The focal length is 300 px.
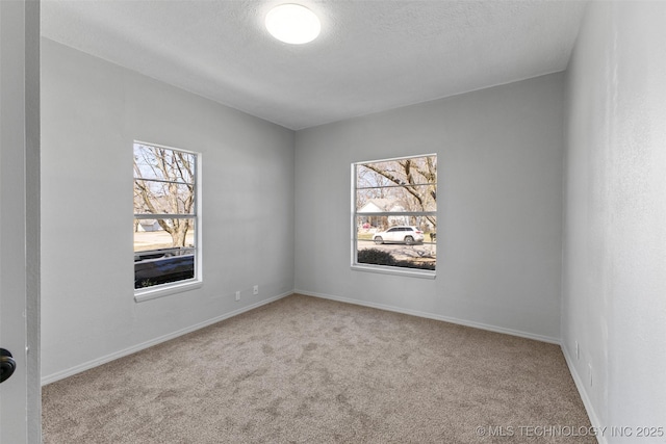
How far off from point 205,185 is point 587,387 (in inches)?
153

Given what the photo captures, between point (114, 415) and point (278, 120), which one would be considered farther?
point (278, 120)

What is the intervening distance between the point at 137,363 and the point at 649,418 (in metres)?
3.33

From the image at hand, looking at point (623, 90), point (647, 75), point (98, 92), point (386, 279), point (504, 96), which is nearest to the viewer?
point (647, 75)

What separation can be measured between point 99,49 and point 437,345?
160 inches

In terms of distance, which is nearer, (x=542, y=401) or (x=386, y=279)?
(x=542, y=401)

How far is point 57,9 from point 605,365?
4098 mm

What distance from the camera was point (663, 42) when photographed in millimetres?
1088

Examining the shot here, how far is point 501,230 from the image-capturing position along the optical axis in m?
3.31

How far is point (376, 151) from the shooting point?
4.16 meters

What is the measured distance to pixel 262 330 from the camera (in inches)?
134

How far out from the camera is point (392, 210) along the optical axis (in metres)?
4.17

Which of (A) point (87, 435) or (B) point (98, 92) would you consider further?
(B) point (98, 92)

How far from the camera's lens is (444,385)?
2.31 metres

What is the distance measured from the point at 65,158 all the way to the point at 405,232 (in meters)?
3.61

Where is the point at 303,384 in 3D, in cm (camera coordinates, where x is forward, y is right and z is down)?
(232, -23, 125)

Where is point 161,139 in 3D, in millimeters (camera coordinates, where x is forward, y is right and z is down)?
(3131, -1780, -855)

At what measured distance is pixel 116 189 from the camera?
2.78 metres

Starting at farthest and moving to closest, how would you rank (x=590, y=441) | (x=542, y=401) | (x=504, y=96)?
1. (x=504, y=96)
2. (x=542, y=401)
3. (x=590, y=441)

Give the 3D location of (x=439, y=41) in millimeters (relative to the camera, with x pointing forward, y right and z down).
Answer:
(2473, 876, -1487)

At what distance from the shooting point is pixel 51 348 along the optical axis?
238 cm

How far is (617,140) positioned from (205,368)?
3188 millimetres

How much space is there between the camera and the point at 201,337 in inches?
127
